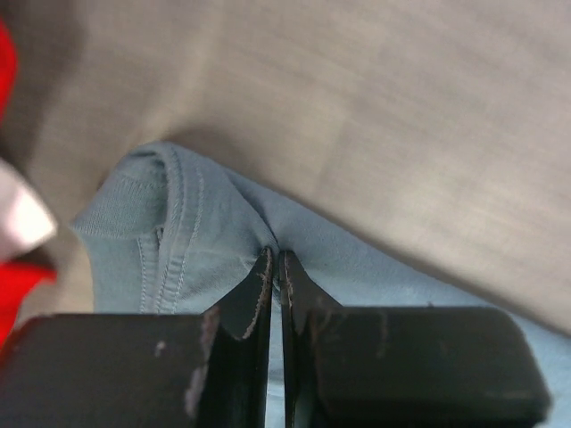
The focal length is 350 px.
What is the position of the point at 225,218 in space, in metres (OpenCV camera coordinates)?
(-0.026, 0.001, 0.149)

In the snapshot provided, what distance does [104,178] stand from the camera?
0.469ft

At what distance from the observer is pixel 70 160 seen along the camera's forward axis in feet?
0.46

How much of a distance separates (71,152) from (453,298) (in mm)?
176

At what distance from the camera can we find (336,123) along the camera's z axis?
134 millimetres

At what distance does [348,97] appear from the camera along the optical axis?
13.1 cm

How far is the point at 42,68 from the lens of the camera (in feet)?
0.42

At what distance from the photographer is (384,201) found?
5.69 inches

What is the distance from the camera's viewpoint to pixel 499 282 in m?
0.16

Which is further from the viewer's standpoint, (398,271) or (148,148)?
(398,271)

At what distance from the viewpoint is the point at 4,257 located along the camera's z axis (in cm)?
14.7

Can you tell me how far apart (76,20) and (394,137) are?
0.12 m

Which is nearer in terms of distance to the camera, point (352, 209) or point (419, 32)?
point (419, 32)

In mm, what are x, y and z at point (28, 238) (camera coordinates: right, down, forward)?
(-110, 10, 148)

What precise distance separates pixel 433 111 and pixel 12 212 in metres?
0.17

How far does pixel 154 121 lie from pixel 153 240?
53 millimetres

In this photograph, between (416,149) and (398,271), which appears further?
(398,271)

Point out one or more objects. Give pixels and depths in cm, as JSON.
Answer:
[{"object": "stitched hem", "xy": [169, 241], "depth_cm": 15.2}]
